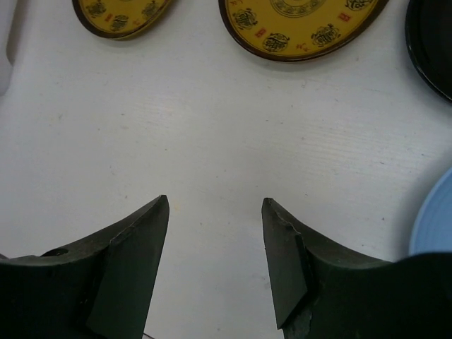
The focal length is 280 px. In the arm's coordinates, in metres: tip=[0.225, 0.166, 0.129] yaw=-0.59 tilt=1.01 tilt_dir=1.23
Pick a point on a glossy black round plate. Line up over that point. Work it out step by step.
Glossy black round plate: at (429, 17)
Where the gripper would land: (263, 201)
Gap right in the picture: about 0.131 m
Gap up in the picture: about 0.139 m
Picture right, in the arm's axes = (cos(yaw), sin(yaw)) = (cos(-0.59), sin(-0.59)) = (0.831, -0.556)
Picture up, in the arm's axes = (-sin(yaw), cos(yaw)) = (0.556, 0.831)
Move = gap right * picture right + gap up * picture up = 0.131 * (0.831, -0.556) + 0.139 * (0.556, 0.831) = (0.186, 0.043) m
Target = tip + move = (0.225, 0.166) + (0.186, 0.043) = (0.411, 0.209) m
Distance to move = sqrt(0.186^2 + 0.043^2) = 0.191 m
Lined up to begin with (within 0.02 m)? 0.191 >= 0.02, so no
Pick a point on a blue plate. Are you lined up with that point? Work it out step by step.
Blue plate: at (432, 232)
Where the gripper would land: (263, 201)
Gap right in the picture: about 0.128 m
Gap up in the picture: about -0.021 m
Picture right, in the arm's axes = (cos(yaw), sin(yaw)) = (cos(-0.59), sin(-0.59)) = (0.831, -0.556)
Picture up, in the arm's axes = (-sin(yaw), cos(yaw)) = (0.556, 0.831)
Move = gap right * picture right + gap up * picture up = 0.128 * (0.831, -0.556) + (-0.021) * (0.556, 0.831) = (0.095, -0.089) m
Target = tip + move = (0.225, 0.166) + (0.095, -0.089) = (0.320, 0.077) m
Distance to move = sqrt(0.095^2 + (-0.089)^2) = 0.130 m
Lined up (within 0.02 m)? 0.130 >= 0.02, so no
